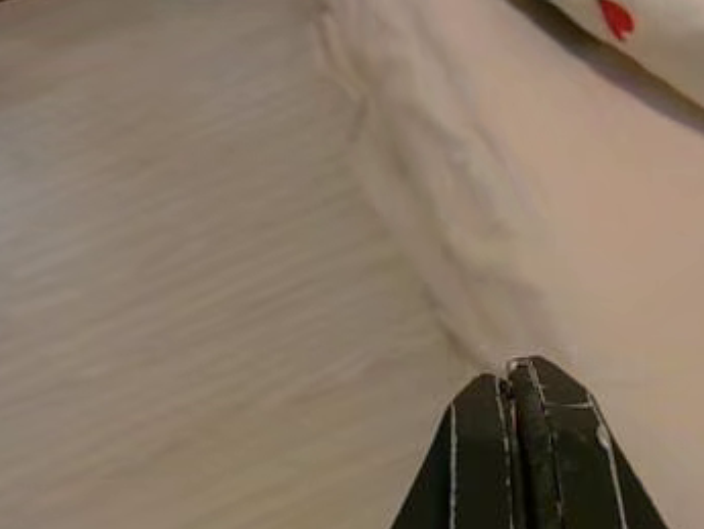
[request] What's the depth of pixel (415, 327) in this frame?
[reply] 83.8 centimetres
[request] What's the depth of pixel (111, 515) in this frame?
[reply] 82.9 centimetres
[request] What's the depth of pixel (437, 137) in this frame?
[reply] 41.8 centimetres
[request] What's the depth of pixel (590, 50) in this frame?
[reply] 39.6 centimetres
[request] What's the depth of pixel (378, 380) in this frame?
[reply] 81.6 centimetres
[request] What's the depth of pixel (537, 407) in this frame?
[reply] 8.6 centimetres
